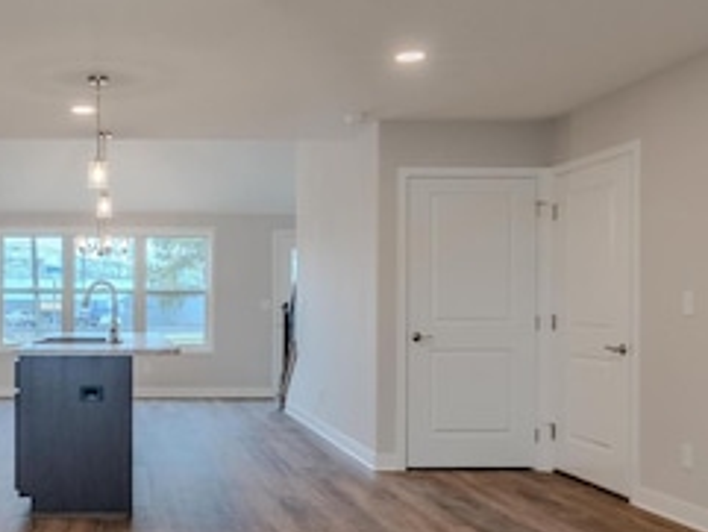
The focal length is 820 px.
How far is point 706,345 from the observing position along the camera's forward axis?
4.71 m

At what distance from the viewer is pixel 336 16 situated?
12.5ft

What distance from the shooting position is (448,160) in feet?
20.1

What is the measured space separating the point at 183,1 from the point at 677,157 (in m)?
2.89

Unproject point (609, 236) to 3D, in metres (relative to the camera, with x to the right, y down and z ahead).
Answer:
(1.47, -0.15, 5.61)

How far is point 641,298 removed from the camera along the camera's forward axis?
5232 millimetres

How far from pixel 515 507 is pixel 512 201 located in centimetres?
222

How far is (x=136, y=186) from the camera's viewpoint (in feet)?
30.9

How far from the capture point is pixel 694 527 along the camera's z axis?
466 cm

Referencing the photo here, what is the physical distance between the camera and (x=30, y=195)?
9.28 meters

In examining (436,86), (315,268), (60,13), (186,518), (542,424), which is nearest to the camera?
(60,13)

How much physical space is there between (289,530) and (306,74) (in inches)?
97.2

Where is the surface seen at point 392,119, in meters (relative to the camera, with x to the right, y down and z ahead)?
(0.19, -0.99, 5.96)

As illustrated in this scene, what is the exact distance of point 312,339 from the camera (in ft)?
26.0

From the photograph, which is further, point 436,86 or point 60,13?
point 436,86

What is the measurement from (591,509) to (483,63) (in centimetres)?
253

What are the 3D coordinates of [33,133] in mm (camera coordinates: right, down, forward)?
(-2338, -979, 5691)

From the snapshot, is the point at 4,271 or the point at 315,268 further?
the point at 4,271

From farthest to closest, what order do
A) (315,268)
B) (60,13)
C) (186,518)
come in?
(315,268) → (186,518) → (60,13)

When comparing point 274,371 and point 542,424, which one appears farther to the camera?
point 274,371

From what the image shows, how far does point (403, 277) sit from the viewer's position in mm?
5967

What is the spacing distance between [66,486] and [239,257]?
6.28 m

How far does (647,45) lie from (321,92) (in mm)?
1673
